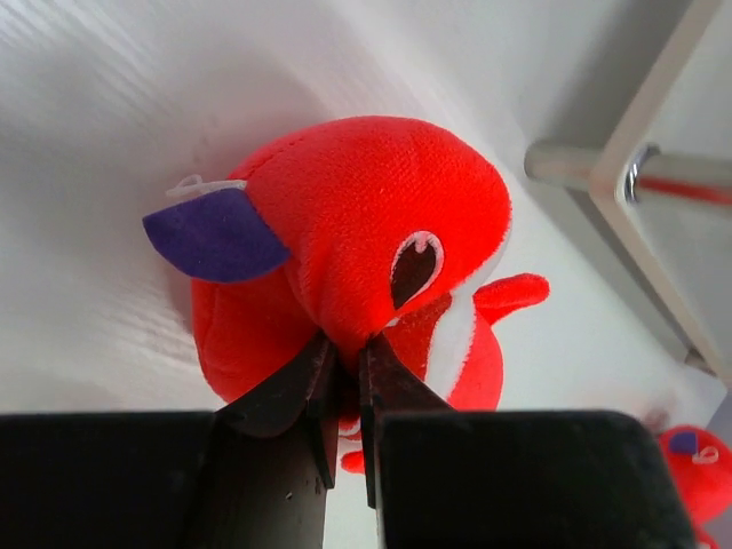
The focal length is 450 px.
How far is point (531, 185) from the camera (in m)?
0.28
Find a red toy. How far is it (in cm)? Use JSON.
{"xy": [364, 228], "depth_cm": 11.1}
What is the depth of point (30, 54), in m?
0.13
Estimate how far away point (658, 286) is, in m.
0.31
